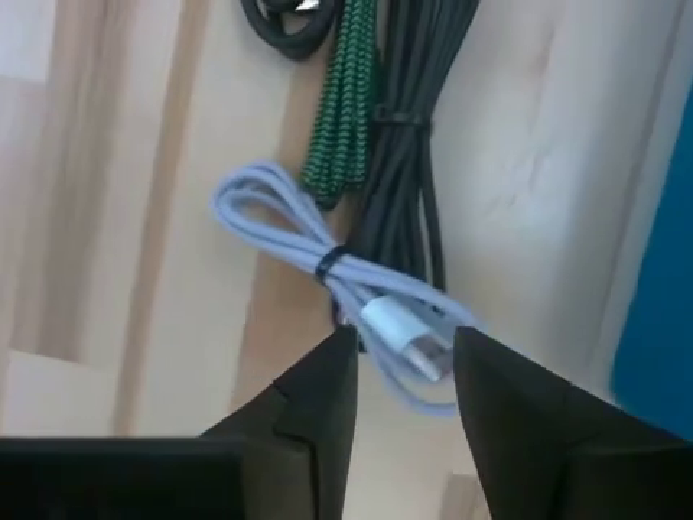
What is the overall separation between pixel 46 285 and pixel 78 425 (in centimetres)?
5.6

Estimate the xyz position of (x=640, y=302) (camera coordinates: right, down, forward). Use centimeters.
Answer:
(10.9, 1.6, 17.0)

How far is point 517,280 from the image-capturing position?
0.18m

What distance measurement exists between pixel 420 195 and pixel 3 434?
187 millimetres

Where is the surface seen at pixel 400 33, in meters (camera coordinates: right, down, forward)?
(0.019, -0.077, 0.160)

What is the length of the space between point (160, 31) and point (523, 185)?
0.478ft

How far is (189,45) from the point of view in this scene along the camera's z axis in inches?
6.84

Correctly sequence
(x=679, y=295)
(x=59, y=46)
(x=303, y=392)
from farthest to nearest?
(x=59, y=46) > (x=679, y=295) > (x=303, y=392)

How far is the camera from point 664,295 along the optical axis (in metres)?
0.15

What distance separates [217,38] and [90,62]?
0.05 m

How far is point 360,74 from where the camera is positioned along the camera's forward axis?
0.526 feet

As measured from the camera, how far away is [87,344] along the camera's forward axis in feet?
0.60

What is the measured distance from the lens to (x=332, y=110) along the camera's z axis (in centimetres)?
16.2

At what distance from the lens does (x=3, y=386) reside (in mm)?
187

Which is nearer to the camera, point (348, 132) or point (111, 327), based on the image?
point (348, 132)

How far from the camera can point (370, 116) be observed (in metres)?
0.16

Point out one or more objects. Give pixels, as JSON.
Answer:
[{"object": "coiled white cable", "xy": [334, 275]}, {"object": "green braided cable", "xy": [340, 101]}]
